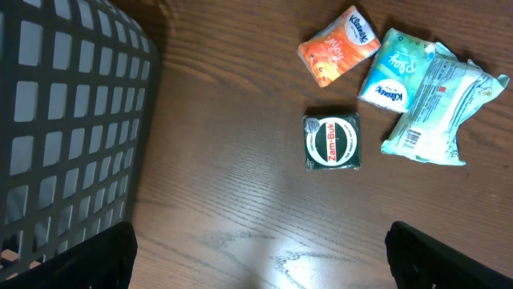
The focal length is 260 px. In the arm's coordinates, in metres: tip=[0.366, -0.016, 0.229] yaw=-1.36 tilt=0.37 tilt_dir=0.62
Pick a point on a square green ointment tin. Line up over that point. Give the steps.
Square green ointment tin: pixel (332, 132)
Going straight down, the gripper lands at: (286, 148)
Error right in the picture ≈ 0.052 m
Error up in the picture ≈ 0.025 m
Picture right, in the arm's axes = (cos(yaw), sin(yaw)) = (cos(-1.36), sin(-1.36)) = (0.209, -0.978)
Picture up, in the arm's axes = (-sin(yaw), cos(yaw)) = (0.978, 0.209)
Move = error right · picture right + error up · picture up = 0.052 · (0.209, -0.978) + 0.025 · (0.978, 0.209) = (0.035, -0.046) m
New position = tip + move = (0.366, -0.016) + (0.035, -0.046) = (0.401, -0.062) m
Distance to move = √(0.035² + (-0.046)²) = 0.058 m
Lined up already (within 0.02 m)? 0.058 ≥ 0.02, so no
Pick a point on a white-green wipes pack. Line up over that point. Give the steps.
White-green wipes pack: pixel (458, 87)
Going straight down, the gripper lands at: (286, 148)
Error right in the picture ≈ 0.170 m
Error up in the picture ≈ 0.071 m
Picture right, in the arm's axes = (cos(yaw), sin(yaw)) = (cos(-1.36), sin(-1.36)) = (0.209, -0.978)
Picture up, in the arm's axes = (-sin(yaw), cos(yaw)) = (0.978, 0.209)
Move = error right · picture right + error up · picture up = 0.170 · (0.209, -0.978) + 0.071 · (0.978, 0.209) = (0.105, -0.151) m
New position = tip + move = (0.366, -0.016) + (0.105, -0.151) = (0.471, -0.167) m
Distance to move = √(0.105² + (-0.151)²) = 0.184 m
Lined up already (within 0.02 m)? 0.184 ≥ 0.02, so no
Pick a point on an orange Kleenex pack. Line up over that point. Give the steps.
Orange Kleenex pack: pixel (346, 42)
Going straight down, the gripper lands at: (286, 148)
Error right in the picture ≈ 0.062 m
Error up in the picture ≈ 0.118 m
Picture right, in the arm's axes = (cos(yaw), sin(yaw)) = (cos(-1.36), sin(-1.36)) = (0.209, -0.978)
Picture up, in the arm's axes = (-sin(yaw), cos(yaw)) = (0.978, 0.209)
Move = error right · picture right + error up · picture up = 0.062 · (0.209, -0.978) + 0.118 · (0.978, 0.209) = (0.128, -0.036) m
New position = tip + move = (0.366, -0.016) + (0.128, -0.036) = (0.494, -0.052) m
Distance to move = √(0.128² + (-0.036)²) = 0.133 m
Lined up already (within 0.02 m)? 0.133 ≥ 0.02, so no
